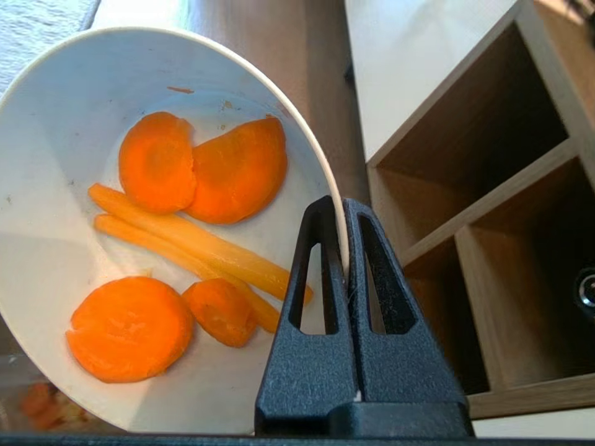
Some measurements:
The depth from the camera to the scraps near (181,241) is 15.2 centimetres.
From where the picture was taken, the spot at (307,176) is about 14.4 centimetres away.
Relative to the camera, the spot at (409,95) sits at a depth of 59.6 centimetres.
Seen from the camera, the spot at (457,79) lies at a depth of 48.6 centimetres.
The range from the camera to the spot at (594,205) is 37.6 centimetres.
